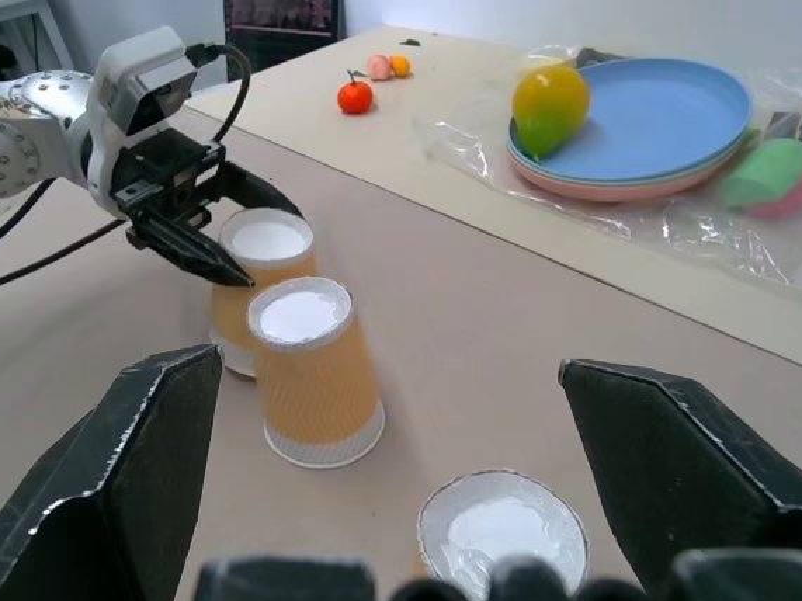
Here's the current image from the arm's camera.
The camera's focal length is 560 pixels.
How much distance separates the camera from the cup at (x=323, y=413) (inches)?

Around 11.1 in.

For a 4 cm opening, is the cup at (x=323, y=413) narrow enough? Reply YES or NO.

NO.

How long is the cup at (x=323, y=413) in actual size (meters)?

Around 0.103 m.

